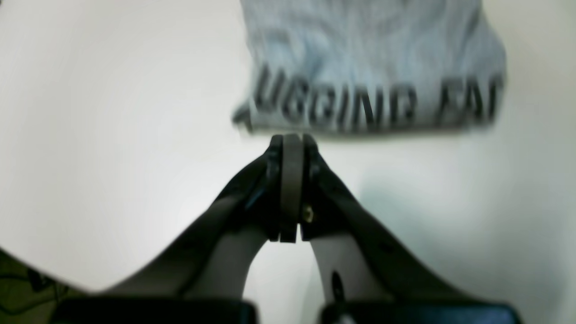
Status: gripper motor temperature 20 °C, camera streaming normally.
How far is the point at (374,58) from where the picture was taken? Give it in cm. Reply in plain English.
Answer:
From where the picture was taken, the point at (374,58) is about 23.9 cm away.
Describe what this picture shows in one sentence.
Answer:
A black gripper reaches over a pale, shiny surface towards a folded grey-blue cloth with large dark lettering along its edge.
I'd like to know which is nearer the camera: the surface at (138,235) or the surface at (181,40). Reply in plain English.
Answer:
From the camera's viewpoint, the closer of the surface at (138,235) and the surface at (181,40) is the surface at (138,235).
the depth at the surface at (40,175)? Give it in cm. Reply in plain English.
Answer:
Measured from the camera, the surface at (40,175) is 25.7 cm away.
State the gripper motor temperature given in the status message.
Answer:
The gripper motor temperature is 20 °C.
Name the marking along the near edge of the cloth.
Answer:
Large dark capital letters
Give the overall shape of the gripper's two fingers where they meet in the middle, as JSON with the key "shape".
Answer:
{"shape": "tapered"}
